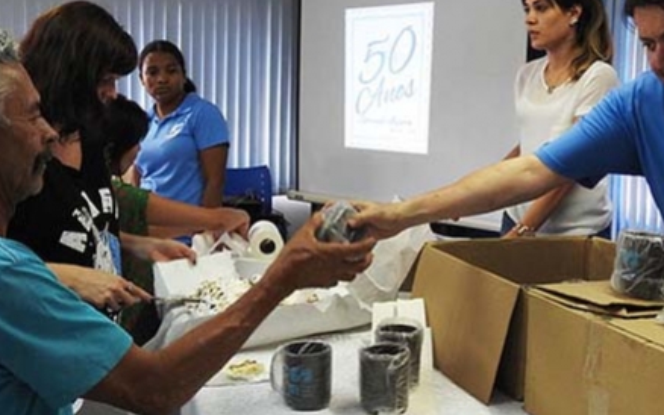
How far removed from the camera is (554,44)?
7.86ft

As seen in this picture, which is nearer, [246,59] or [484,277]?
[484,277]

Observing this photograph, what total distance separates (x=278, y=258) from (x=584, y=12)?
1604mm

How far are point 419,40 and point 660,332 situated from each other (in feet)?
11.3

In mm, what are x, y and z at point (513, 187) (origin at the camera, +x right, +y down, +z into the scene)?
(386, -43, 1616)

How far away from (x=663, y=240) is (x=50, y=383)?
867 millimetres

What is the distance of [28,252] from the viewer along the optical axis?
3.31 ft

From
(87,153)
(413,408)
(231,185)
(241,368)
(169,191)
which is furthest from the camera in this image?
(231,185)

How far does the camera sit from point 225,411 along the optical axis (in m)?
1.30

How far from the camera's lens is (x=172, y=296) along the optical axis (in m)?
1.76

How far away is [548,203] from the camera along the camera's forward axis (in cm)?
217

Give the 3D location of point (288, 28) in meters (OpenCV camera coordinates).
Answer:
(-0.28, -1.17, 5.02)

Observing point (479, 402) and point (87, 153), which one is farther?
point (87, 153)

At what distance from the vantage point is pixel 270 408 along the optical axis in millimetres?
1305

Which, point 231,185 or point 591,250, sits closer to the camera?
point 591,250

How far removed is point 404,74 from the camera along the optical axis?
4343mm

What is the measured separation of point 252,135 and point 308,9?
879 mm

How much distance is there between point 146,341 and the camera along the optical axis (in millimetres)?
2195

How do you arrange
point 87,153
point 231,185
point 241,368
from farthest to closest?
point 231,185, point 87,153, point 241,368

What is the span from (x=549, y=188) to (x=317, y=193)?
3222mm

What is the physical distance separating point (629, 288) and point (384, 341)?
411 millimetres

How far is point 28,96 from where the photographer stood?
109 centimetres

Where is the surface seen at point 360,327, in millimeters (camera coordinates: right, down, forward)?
(62, 255, 1657)
